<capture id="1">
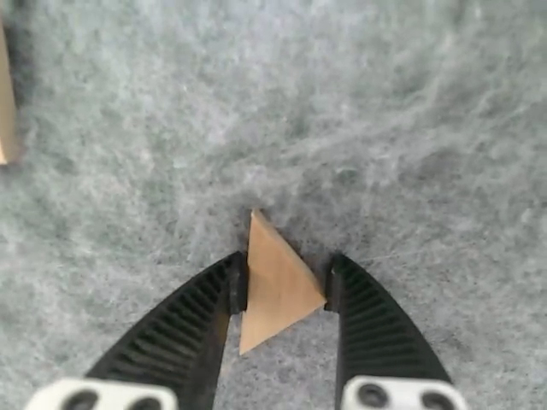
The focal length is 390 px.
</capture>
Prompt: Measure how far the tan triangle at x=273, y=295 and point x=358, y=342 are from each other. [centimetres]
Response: Around 3.2 centimeters.

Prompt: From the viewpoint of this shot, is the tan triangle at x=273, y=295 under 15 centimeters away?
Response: Yes

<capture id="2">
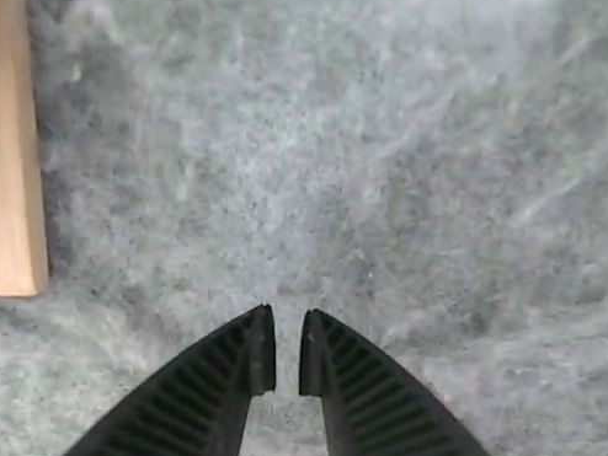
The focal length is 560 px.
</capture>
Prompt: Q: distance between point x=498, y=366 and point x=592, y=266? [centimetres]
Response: Approximately 3.6 centimeters.

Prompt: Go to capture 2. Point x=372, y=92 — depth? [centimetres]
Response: 13.3 centimeters from the camera.

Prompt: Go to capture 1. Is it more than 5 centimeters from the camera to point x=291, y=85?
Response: Yes

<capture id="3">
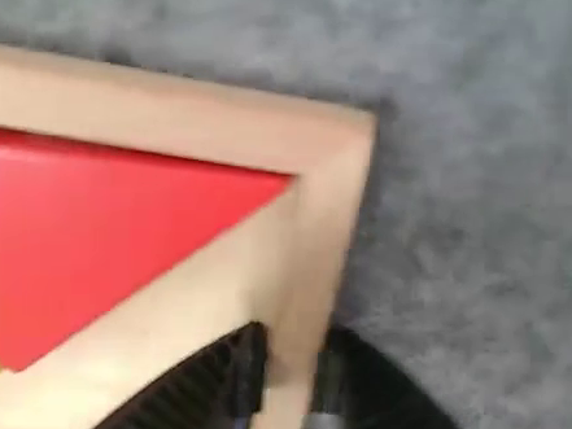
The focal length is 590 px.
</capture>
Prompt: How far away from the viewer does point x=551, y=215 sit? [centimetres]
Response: Somewhere near 10.7 centimeters.

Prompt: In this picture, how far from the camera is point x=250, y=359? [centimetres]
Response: I'd say 11.0 centimeters.

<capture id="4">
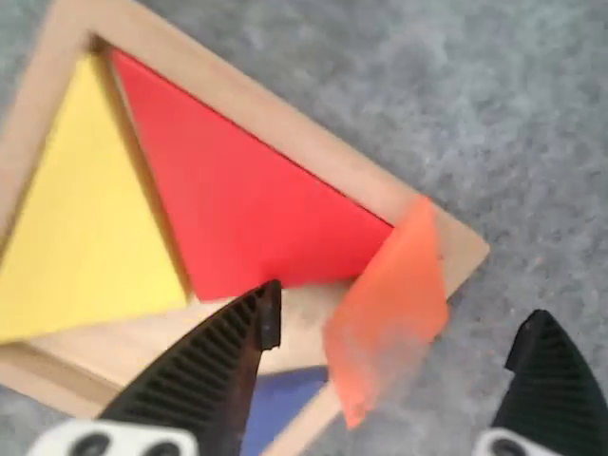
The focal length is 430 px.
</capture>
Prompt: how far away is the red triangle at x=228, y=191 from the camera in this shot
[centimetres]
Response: It's 11.0 centimeters away.

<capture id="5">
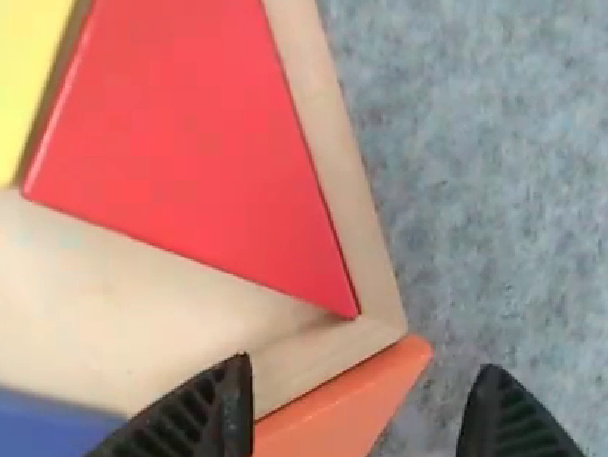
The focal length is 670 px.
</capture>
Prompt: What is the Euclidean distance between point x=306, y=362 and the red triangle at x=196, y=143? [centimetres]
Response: Looks like 5.7 centimeters.

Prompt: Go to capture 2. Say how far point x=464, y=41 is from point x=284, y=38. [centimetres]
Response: ~4.2 centimeters

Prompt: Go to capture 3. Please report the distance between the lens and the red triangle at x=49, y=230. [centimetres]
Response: That's 10.5 centimeters.

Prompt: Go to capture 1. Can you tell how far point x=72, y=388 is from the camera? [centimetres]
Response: It's roughly 7.2 centimeters from the lens.

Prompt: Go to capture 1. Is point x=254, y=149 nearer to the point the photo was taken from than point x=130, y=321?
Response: Yes

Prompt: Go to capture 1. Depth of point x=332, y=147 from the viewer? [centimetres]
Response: The depth is 10.6 centimeters.

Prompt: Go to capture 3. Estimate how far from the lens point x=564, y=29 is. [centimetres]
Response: The depth is 9.2 centimeters.

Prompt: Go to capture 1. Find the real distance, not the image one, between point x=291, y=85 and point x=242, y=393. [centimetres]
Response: The distance is about 10.7 centimeters.

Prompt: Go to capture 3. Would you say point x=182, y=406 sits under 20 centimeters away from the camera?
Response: Yes

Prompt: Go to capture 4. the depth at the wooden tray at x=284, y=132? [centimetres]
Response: Looks like 10.2 centimeters.

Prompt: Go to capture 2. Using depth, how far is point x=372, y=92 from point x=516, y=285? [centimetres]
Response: About 6.3 centimeters.

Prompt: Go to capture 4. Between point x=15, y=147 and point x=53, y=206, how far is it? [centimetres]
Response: Just about 1.6 centimeters.

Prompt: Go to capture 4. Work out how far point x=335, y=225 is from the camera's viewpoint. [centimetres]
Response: 11.2 centimeters.

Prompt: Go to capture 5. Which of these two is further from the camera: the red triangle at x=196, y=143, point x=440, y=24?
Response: It would be point x=440, y=24.

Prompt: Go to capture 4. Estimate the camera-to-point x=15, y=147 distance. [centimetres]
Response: Point x=15, y=147 sits about 10.3 centimeters away.

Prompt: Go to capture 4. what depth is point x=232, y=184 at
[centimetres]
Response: It's about 10.9 centimeters away.

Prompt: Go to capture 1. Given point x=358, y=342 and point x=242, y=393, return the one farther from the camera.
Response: My answer is point x=242, y=393.

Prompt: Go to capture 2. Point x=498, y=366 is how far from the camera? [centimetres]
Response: It's about 15.2 centimeters away.

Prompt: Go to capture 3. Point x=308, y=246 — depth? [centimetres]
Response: Depth: 10.7 centimeters.

